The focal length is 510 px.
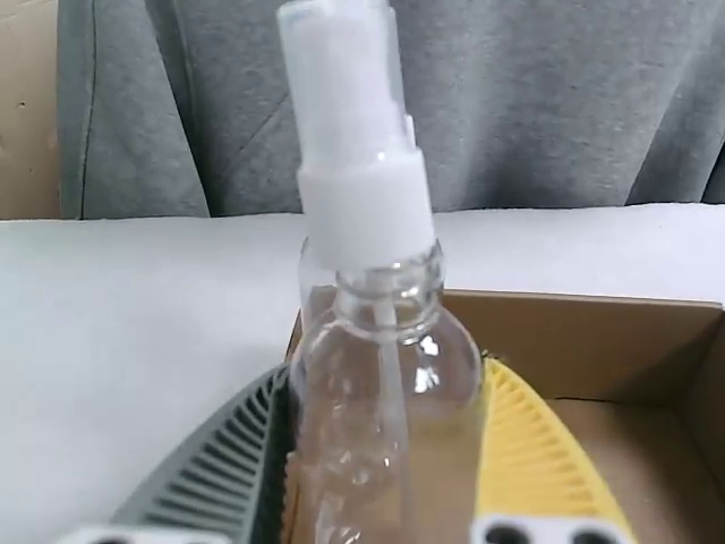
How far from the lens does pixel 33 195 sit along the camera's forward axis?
3.453 feet

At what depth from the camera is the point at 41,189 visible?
1063 millimetres

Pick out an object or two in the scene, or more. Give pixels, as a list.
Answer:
- upright clear bottle (385, 443)

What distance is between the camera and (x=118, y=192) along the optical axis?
15.60 inches

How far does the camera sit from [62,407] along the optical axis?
23.6 cm

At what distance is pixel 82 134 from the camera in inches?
14.72

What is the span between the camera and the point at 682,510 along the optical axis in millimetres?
201

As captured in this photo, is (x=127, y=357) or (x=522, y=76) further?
(x=522, y=76)

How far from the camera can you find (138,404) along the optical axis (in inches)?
9.32

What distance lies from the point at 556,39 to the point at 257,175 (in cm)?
23.6

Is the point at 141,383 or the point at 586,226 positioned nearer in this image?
the point at 141,383

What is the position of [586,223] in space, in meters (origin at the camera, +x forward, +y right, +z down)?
(0.391, 0.170, -0.040)

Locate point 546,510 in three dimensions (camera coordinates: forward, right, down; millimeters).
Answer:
(78, 28, 36)

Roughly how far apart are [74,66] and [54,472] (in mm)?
280

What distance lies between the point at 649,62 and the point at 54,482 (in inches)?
16.62

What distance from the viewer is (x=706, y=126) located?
0.39 m

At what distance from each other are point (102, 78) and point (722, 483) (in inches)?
16.59

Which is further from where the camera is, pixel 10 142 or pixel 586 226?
pixel 10 142
